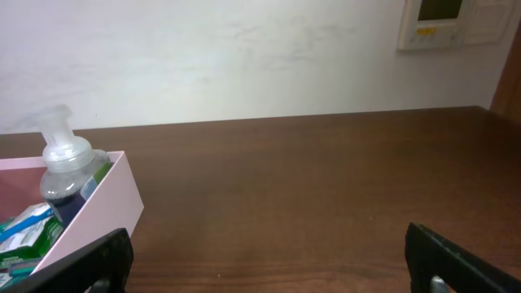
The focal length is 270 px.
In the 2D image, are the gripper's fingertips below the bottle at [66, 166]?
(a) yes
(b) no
a

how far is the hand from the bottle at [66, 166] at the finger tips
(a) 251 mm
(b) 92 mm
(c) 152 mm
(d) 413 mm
a

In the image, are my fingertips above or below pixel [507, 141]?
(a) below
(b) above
a

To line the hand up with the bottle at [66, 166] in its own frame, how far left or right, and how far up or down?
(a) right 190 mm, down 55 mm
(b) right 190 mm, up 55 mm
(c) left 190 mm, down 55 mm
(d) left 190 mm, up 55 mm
c

